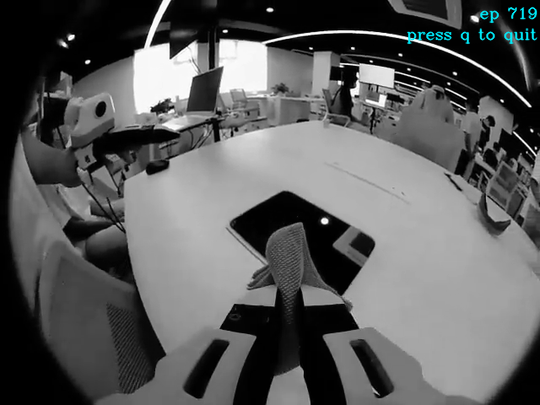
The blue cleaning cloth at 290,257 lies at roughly 12 cm from the camera.
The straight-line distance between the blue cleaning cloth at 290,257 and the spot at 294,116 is 436 cm.
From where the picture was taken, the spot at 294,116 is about 388 cm away.
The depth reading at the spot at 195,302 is 20 cm.
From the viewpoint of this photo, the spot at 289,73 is 473 cm away.
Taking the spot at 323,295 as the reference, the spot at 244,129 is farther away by 361 cm.
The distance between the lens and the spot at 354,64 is 460 cm.
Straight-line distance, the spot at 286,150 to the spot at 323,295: 59 cm.
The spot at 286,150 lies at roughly 63 cm from the camera.
